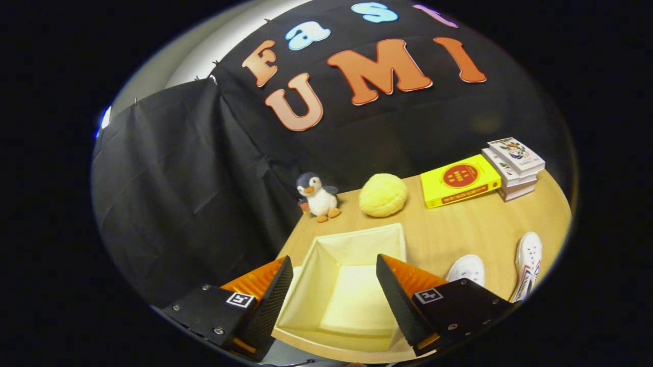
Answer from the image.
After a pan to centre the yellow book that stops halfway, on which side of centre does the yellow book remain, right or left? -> right
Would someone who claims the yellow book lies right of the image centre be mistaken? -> no
